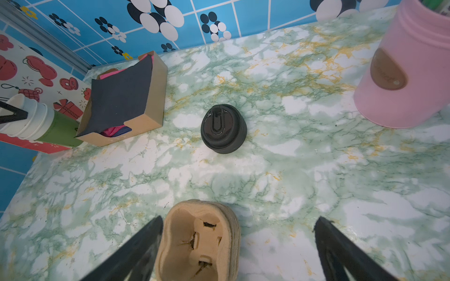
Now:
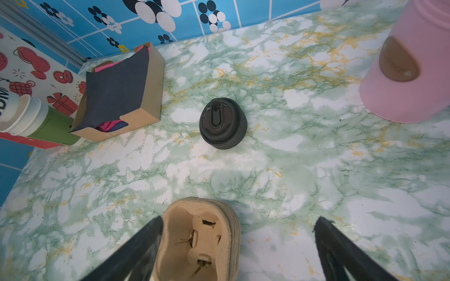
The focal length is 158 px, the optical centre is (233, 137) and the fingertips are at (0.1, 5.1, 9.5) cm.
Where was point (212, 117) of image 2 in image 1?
[213, 123]
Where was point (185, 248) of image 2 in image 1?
[186, 249]
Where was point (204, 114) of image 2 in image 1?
[206, 119]
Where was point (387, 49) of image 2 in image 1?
[376, 59]
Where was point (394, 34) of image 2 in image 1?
[382, 46]
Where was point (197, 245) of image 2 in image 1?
[198, 246]
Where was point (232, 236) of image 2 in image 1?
[232, 236]
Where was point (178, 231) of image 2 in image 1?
[180, 233]
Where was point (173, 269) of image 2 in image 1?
[174, 270]
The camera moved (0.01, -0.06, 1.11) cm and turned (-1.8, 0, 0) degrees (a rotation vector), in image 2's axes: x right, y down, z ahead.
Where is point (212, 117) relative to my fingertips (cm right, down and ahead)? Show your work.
In image 1: (213, 123)
Lens distortion: small
With the camera's turn undone = (213, 123) rotated by (1.8, 0, 0) degrees = (213, 118)
Shift in x = 213 - 212 = 1 px, too small to triangulate
Estimated depth: about 28.7 cm
Right of the camera: about -3.8 cm
Down from the camera: about -3.4 cm
From the fingertips = (right, down, depth) - fingertips = (-3.8, -3.4, 28.7) - (0.1, 5.1, 9.5) = (-3.9, -8.5, 19.2) cm
Between the fingers? no
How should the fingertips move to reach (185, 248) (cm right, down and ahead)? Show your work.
In image 1: (186, 249)
Lens distortion: small
With the camera's turn undone = (186, 249) rotated by (1.8, 0, 0) degrees = (187, 242)
Shift in y = 242 - 248 = -6 px, too small to triangulate
Estimated depth: about 21.8 cm
Right of the camera: about -6.8 cm
Down from the camera: about 14.3 cm
From the fingertips = (right, down, depth) - fingertips = (-6.8, 14.3, 21.8) - (0.1, 5.1, 9.5) = (-6.9, 9.2, 12.3) cm
Between the fingers? no
